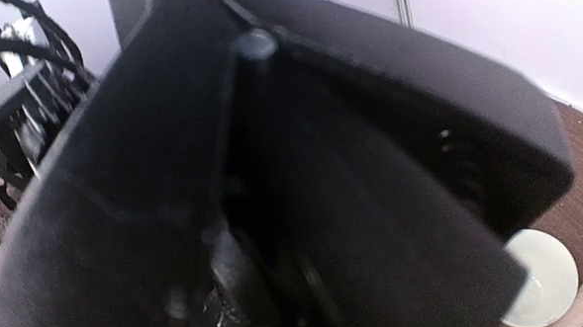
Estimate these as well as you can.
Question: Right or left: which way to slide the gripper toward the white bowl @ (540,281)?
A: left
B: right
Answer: B

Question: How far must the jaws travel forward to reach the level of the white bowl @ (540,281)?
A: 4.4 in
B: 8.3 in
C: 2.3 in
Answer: A

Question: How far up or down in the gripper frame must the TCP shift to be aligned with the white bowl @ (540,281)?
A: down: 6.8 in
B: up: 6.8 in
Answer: A

